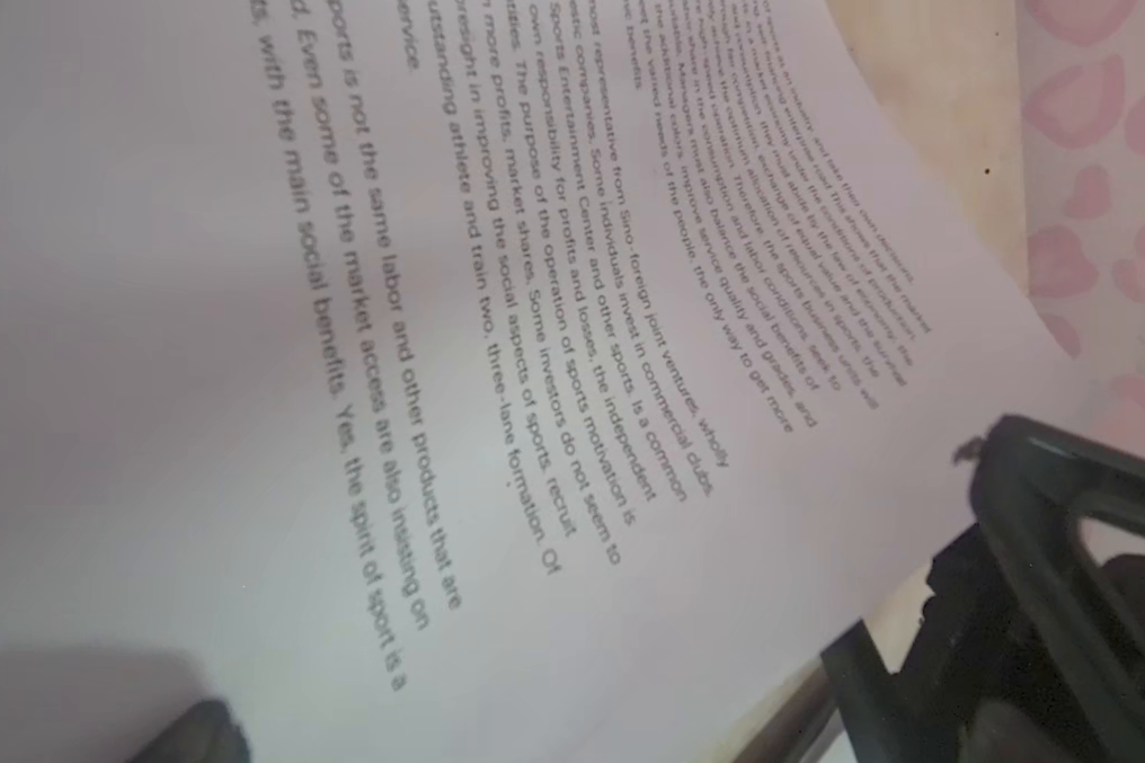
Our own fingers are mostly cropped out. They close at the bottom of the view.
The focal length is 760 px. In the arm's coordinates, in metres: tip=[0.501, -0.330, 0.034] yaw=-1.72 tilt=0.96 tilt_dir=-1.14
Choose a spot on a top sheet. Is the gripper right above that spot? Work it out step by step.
Top sheet: at (126, 227)
Spot straight below the gripper: (414, 670)
Error right in the image: about -0.039 m
Error up in the image: about 0.060 m
Image right, in the arm's axes = (cos(yaw), sin(yaw)) = (cos(-1.72), sin(-1.72)) = (-0.149, -0.989)
Image up, in the arm's axes = (-sin(yaw), cos(yaw)) = (0.989, -0.149)
Move = error right * image right + error up * image up = -0.039 * (-0.149, -0.989) + 0.060 * (0.989, -0.149) = (0.065, 0.030) m
Target = tip + move = (0.501, -0.330) + (0.065, 0.030) = (0.566, -0.300) m
Distance to move = sqrt(0.065^2 + 0.030^2) = 0.072 m
Lined up (within 0.02 m)? 0.072 >= 0.02, so no
